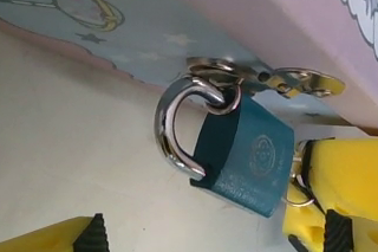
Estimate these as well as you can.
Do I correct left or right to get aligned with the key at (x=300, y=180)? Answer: Right, I think.
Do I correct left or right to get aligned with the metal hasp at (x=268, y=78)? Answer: Right, I think.
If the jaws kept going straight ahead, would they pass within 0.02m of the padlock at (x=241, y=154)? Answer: Yes
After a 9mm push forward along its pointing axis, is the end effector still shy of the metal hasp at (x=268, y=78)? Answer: Yes
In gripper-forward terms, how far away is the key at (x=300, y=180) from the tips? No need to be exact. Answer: Around 4cm to go.
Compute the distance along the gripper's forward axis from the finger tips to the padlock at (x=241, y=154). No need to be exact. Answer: The padlock at (x=241, y=154) is 2cm ahead.
